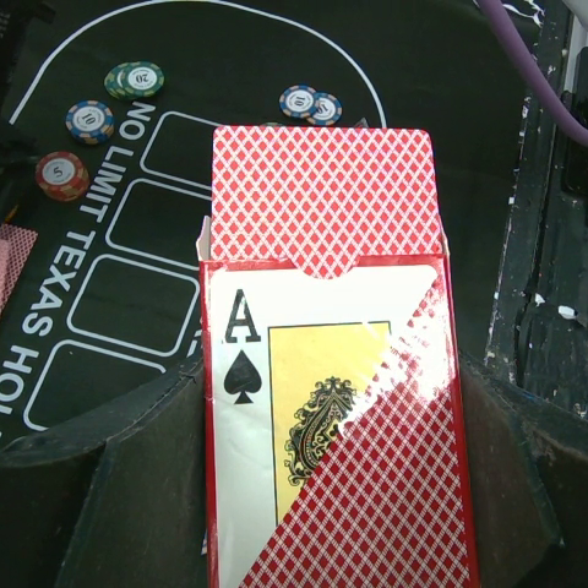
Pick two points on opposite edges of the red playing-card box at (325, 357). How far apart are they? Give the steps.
Actual size ≈ 6.2 cm
Endpoints: (206, 361), (455, 353)
Apparent size = √((455 − 206)² + (361 − 353)²) = 249 px
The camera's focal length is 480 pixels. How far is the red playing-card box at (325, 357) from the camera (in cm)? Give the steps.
Depth = focal length × actual size ÷ apparent size = 480 × 6.2 ÷ 249 = 12.0 cm
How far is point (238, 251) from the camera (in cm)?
12.5
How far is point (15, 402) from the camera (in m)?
0.37
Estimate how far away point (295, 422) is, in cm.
8.7
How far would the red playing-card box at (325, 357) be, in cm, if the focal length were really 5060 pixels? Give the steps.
Depth = focal length × actual size ÷ apparent size = 5060 × 6.2 ÷ 249 = 126.0 cm
